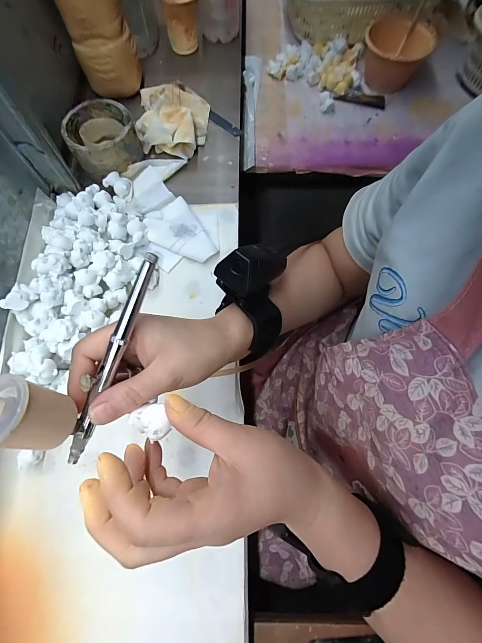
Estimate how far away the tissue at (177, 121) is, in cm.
43.7
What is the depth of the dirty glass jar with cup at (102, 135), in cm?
40.1
